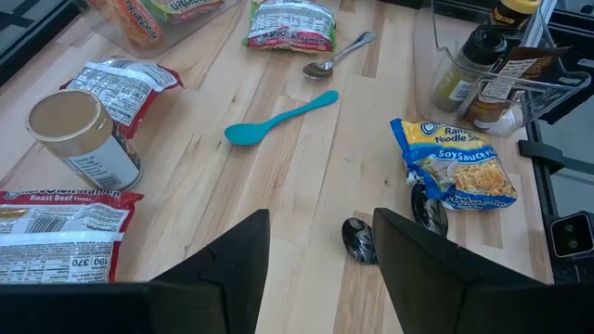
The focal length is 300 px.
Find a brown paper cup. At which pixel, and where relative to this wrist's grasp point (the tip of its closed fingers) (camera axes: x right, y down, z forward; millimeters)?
(83, 139), offset (-193, -45, 143)

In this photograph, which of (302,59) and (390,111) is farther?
(302,59)

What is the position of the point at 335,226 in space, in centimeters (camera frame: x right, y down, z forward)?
(4.2, 6.4, 34.2)

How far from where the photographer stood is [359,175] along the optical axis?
0.378 m

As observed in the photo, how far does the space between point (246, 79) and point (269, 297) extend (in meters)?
0.302

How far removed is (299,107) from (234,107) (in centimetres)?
9.0

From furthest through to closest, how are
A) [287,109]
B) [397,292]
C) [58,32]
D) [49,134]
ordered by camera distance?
[58,32], [287,109], [49,134], [397,292]

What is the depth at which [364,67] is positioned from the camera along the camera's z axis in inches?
18.84

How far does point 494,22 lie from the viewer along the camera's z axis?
43.6cm

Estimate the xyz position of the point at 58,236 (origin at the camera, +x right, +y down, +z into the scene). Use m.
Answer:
(-0.216, 0.059, 0.267)

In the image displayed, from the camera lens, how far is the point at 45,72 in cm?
41.8

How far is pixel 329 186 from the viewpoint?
36.7 centimetres

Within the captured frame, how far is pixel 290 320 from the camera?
0.954ft

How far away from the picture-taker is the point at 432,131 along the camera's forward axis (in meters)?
0.362

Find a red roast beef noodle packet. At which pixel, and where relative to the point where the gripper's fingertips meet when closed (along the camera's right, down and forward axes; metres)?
(56,231), offset (-0.231, 0.037, 0.161)

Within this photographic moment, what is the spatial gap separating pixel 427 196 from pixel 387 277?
27.0cm

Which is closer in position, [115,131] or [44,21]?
[115,131]

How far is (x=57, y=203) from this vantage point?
11.57 inches

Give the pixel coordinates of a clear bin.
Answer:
[483,88]

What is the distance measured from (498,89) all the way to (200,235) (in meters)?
0.397
